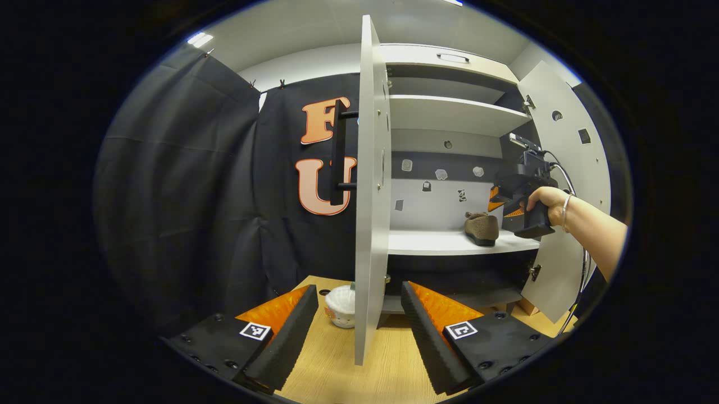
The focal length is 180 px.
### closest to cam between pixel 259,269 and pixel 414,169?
pixel 414,169

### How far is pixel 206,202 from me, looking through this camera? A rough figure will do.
59 cm

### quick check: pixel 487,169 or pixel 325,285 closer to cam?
pixel 487,169

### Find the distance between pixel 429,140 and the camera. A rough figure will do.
63 cm

